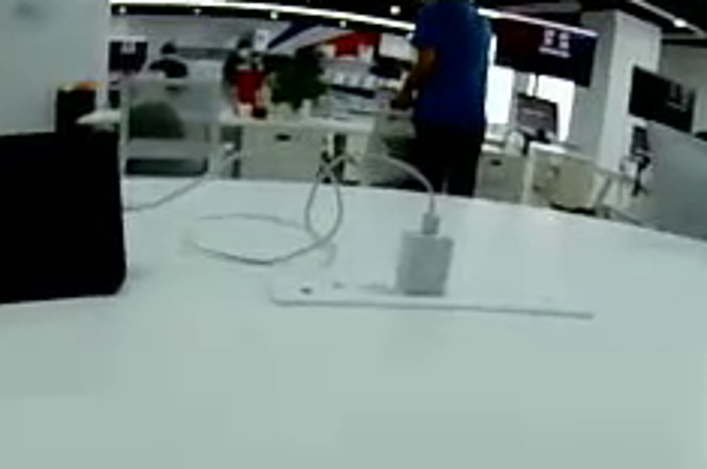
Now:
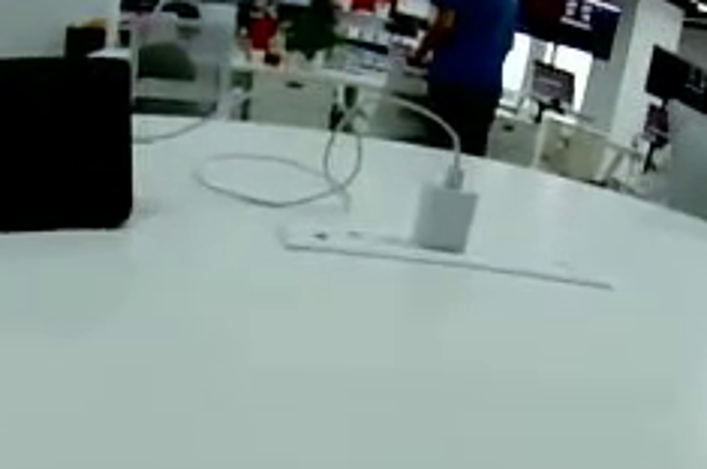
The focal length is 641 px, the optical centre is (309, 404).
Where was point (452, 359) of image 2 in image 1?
[437, 399]
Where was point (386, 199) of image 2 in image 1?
[369, 249]
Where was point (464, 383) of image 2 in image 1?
[448, 421]
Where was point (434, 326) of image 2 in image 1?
[419, 368]
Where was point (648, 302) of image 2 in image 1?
[633, 326]
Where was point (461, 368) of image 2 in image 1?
[445, 407]
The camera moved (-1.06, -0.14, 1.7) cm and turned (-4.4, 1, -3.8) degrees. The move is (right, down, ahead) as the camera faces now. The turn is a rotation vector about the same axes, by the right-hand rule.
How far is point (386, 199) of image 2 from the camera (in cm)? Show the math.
Match in image 1: (369, 249)
Lens distortion: too large to triangulate
Depth by eye ≈ 62.2 cm
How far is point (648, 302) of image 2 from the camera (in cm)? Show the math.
Match in image 1: (633, 326)
Lens distortion: too large to triangulate
Depth by eye ≈ 51.3 cm
